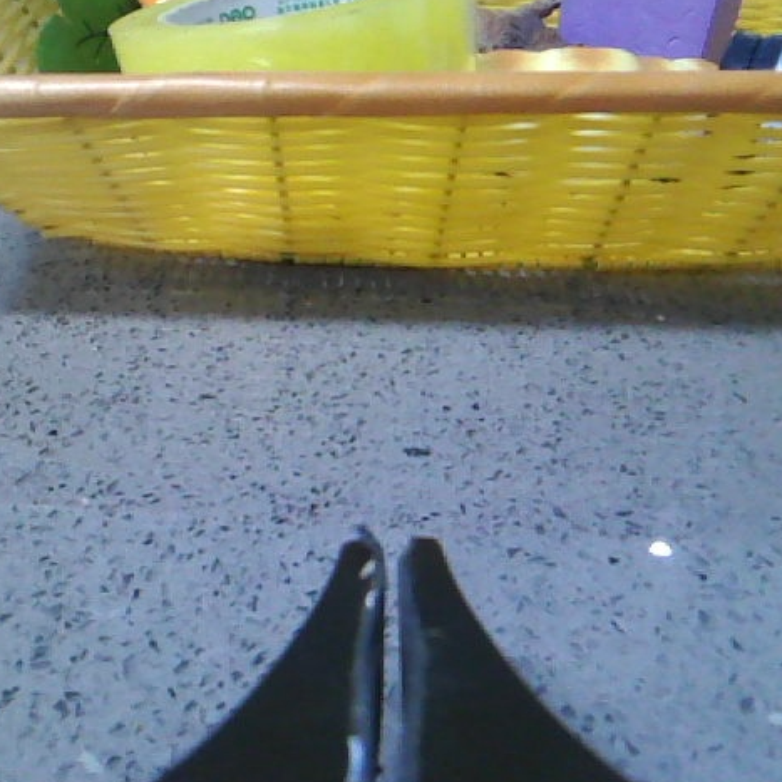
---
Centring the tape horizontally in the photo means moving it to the right.
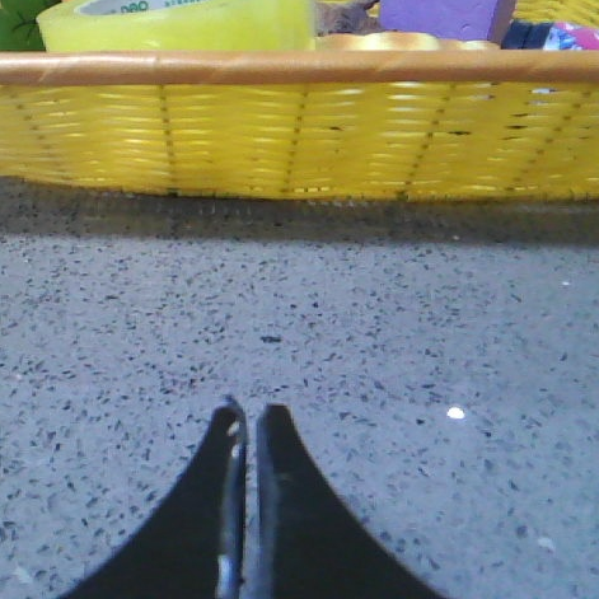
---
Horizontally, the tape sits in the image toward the left.
